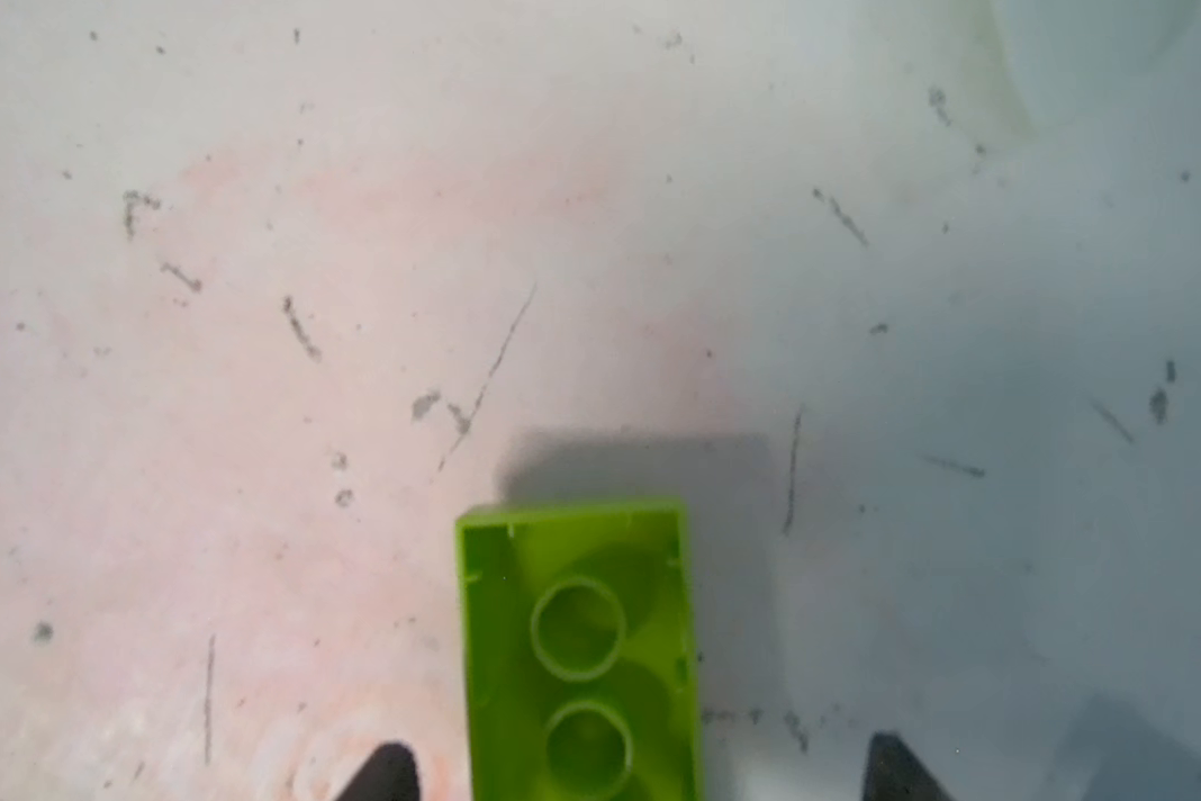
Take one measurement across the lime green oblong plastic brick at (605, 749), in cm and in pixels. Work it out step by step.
Physical size ~ 3.1 cm
Opposite edges: (471, 757), (699, 744)
Size in pixels = sqrt((699 - 471)**2 + (757 - 744)**2) = 228 px
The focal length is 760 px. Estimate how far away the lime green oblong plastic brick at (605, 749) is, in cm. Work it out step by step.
Distance = focal length * physical size / size in pixels = 760 * 3.1 / 228 = 10.3 cm
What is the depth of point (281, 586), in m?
0.118
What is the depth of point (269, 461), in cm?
11.8
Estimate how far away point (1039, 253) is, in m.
0.119
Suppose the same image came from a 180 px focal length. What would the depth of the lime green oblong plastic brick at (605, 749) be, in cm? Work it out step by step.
Distance = focal length * physical size / size in pixels = 180 * 3.1 / 228 = 2.4 cm
